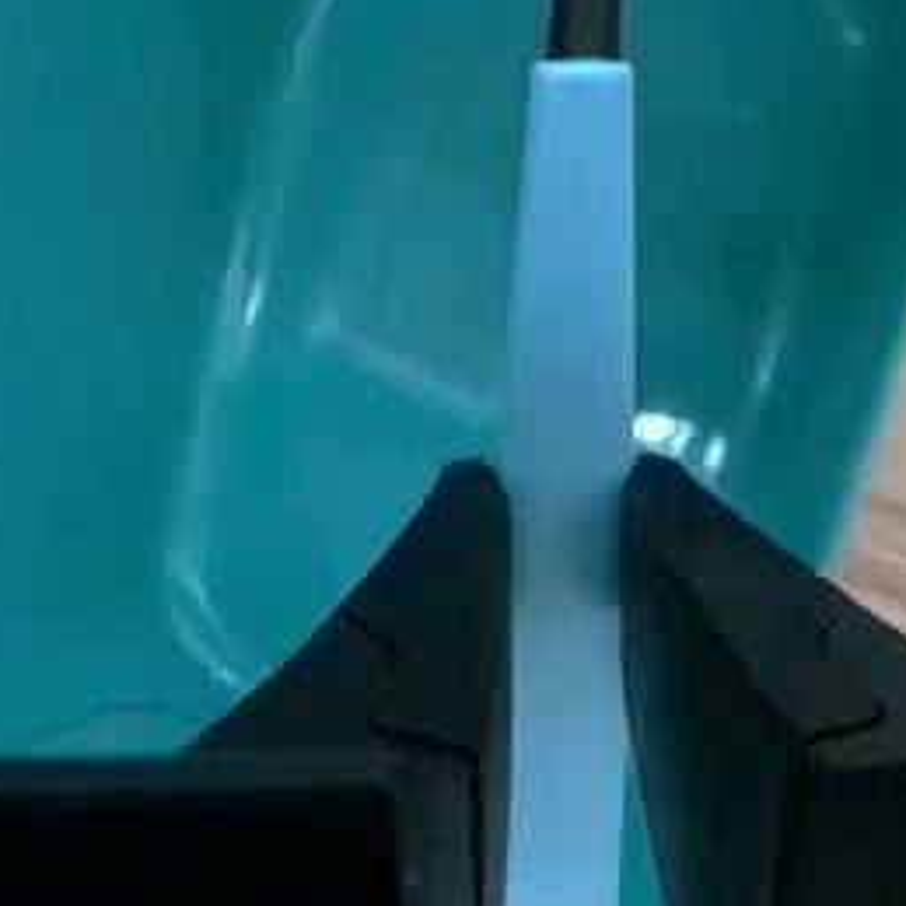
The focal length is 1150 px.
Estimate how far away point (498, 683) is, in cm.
7.5
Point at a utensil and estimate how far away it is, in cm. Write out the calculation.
Pixel: (575, 236)
Edges: (508, 320), (634, 320)
Size in pixels = 634 - 508 = 126 px
Actual size ≈ 1.1 cm
Depth = focal length · actual size / size in pixels = 1150 · 1.1 / 126 = 10.0 cm
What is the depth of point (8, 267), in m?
0.23
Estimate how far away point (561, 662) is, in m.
0.10
